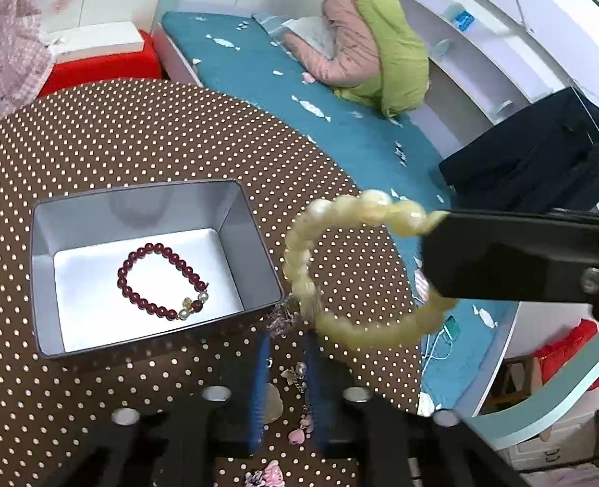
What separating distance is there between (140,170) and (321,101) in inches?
38.75

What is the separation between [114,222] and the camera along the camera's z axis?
16.5cm

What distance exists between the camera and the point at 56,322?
129 mm

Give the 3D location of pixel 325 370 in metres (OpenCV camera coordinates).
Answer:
(0.009, 0.041, 0.089)

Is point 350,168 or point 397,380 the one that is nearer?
point 397,380

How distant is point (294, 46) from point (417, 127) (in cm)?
78.7

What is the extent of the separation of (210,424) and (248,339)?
13.9 cm

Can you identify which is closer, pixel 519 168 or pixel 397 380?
pixel 397 380

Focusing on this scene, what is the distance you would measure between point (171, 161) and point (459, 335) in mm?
848

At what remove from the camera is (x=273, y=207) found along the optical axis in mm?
272

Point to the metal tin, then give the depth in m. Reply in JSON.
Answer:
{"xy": [44, 290], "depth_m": 0.125}

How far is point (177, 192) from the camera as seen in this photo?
0.562 feet

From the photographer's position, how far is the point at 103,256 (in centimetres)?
17.0

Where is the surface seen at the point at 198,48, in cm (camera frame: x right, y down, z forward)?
(-36.9, -75.1, 89.3)

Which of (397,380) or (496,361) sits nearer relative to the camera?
(397,380)

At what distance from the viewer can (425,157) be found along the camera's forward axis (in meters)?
1.28

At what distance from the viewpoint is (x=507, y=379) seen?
138.1cm

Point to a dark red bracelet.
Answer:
(162, 280)

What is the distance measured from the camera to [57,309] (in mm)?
137
